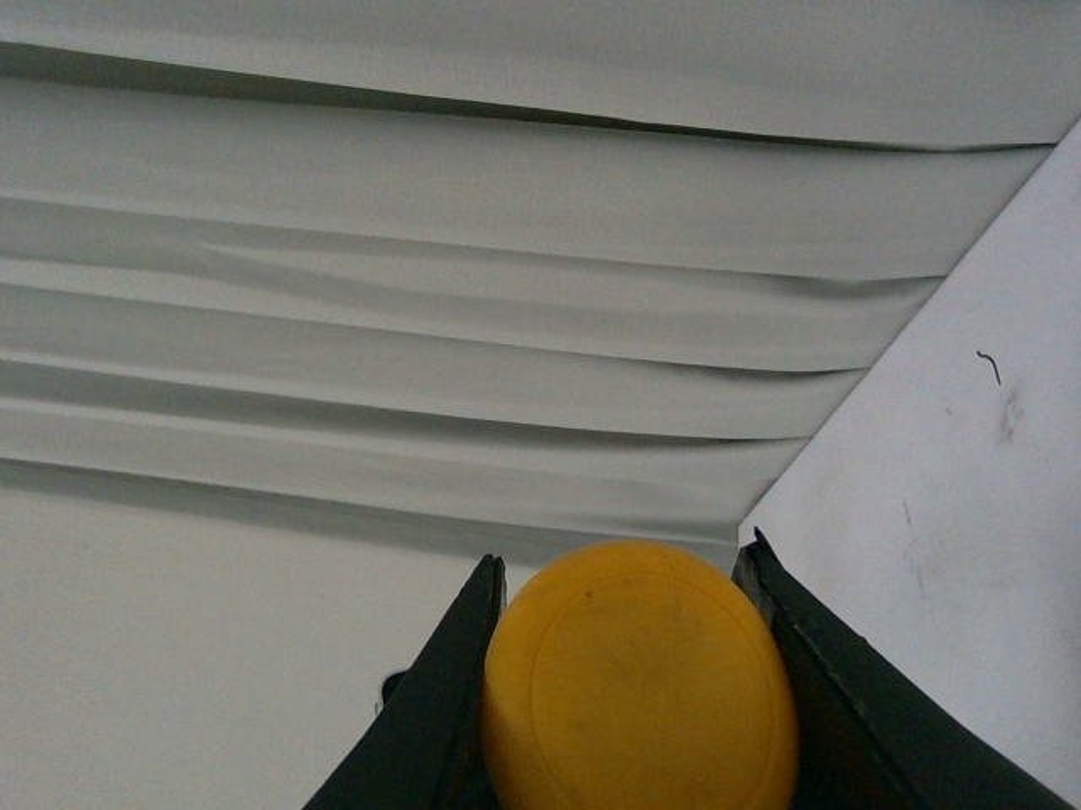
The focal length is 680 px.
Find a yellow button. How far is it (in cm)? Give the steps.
Pixel: (639, 696)
Edges: (485, 675), (784, 675)
Span in pixels = 784 − 485 = 299 px
Real span ≈ 3.4 cm
Depth = focal length × real span ÷ span in pixels = 680 × 3.4 ÷ 299 = 7.7 cm
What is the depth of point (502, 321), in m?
0.498
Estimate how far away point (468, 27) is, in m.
0.308
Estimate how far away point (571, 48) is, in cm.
31.5
